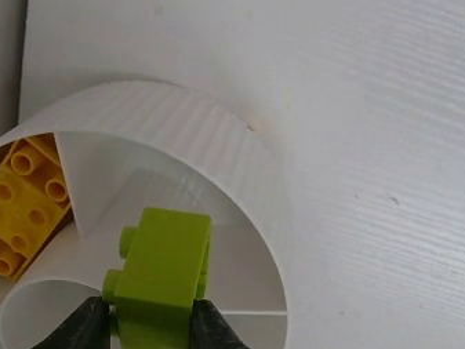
Pulling a string tight with the lime-green lego at (152, 295) as the anchor and the orange lego at (22, 206) as the far end, which way does it stretch in the image, left or right?
Answer: left
If you stood behind the lens, would the lime-green lego at (152, 295) be on your right compared to the orange lego at (22, 206)?
Answer: yes
If the gripper ignored the item closer to the image's top edge, which of the lime-green lego at (152, 295) or the orange lego at (22, 206) would it pick?
Answer: the lime-green lego
